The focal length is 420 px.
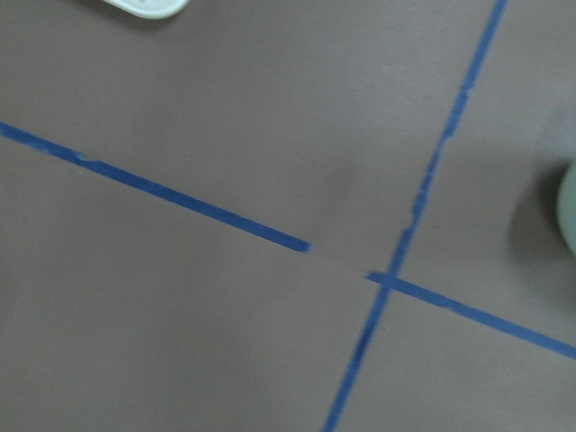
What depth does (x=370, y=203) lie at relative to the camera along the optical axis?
0.346 meters

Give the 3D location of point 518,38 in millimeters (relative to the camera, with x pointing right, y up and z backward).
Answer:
(200, 154, -362)

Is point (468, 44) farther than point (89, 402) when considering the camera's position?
Yes

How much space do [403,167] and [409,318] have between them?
0.126 metres

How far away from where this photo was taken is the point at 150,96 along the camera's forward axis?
331 millimetres

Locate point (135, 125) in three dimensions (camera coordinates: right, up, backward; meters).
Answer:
(-0.122, 0.071, -0.330)

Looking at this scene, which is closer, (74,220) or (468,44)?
(74,220)

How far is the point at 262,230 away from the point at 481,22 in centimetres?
26.0

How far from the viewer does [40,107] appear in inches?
12.72

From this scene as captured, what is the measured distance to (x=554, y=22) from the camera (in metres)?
0.366

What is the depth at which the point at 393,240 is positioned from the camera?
347mm

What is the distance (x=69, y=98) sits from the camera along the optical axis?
12.80 inches

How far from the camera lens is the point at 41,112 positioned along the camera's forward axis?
1.060 ft

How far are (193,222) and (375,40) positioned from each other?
215 mm

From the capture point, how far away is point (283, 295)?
33.8 cm

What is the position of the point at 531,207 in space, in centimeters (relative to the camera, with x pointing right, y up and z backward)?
(20.9, 0.6, -35.8)

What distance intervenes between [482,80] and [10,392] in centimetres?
45.9

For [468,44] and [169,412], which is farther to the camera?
[468,44]

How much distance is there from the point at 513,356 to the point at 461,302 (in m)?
0.066

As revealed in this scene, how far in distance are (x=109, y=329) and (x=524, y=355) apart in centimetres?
34.5

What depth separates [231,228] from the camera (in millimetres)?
335
